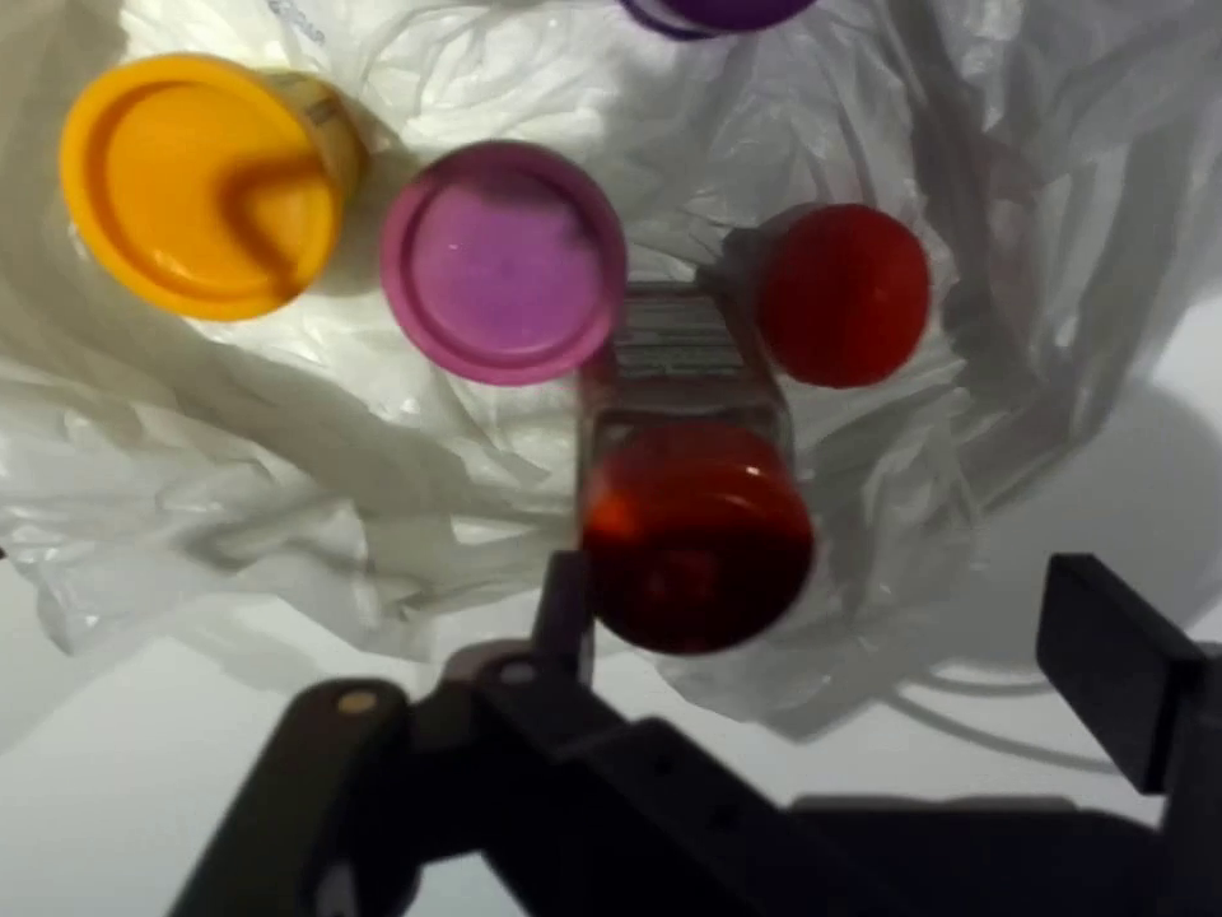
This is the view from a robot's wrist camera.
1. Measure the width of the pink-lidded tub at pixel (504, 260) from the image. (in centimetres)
5.0
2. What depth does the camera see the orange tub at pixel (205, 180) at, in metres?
0.183
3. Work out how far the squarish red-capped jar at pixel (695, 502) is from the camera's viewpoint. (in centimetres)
15.8
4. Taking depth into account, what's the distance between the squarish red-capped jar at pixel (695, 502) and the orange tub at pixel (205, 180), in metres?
0.116
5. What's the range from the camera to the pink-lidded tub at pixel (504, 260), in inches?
7.6
